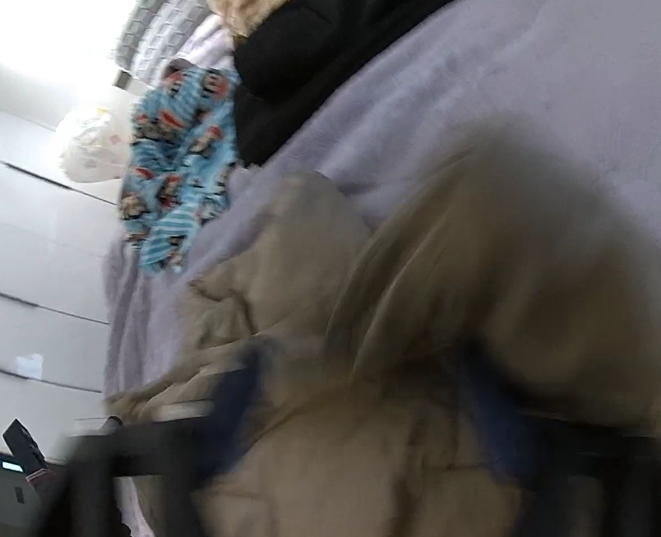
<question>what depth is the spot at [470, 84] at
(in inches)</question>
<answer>approximately 8.8 in</answer>
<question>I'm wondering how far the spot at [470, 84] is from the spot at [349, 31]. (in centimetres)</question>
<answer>approximately 15.5 cm</answer>
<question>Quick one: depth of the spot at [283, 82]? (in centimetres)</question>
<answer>approximately 34.1 cm</answer>
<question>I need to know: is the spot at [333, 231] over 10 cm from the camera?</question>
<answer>yes</answer>
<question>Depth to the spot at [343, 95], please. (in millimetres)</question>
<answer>approximately 308 mm</answer>
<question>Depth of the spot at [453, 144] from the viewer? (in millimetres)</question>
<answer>approximately 223 mm</answer>
